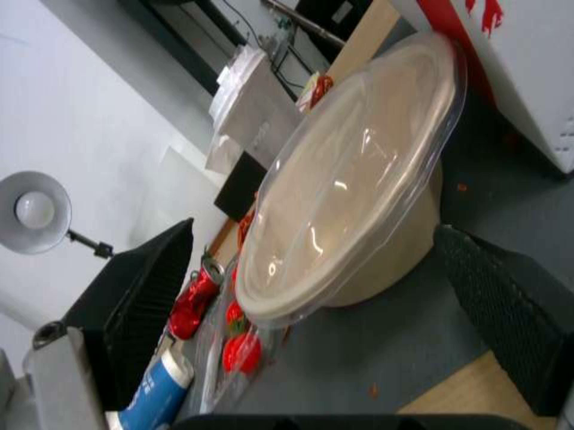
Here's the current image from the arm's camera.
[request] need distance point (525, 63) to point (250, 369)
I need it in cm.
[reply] 27.8 cm or so.
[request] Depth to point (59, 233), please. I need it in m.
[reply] Depth: 0.598 m.
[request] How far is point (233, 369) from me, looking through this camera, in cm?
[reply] I'd estimate 29.6 cm.
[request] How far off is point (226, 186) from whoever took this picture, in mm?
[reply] Point (226, 186) sits about 706 mm away.
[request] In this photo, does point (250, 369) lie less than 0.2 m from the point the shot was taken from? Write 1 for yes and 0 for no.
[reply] 0
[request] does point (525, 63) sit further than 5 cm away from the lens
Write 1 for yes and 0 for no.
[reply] 1
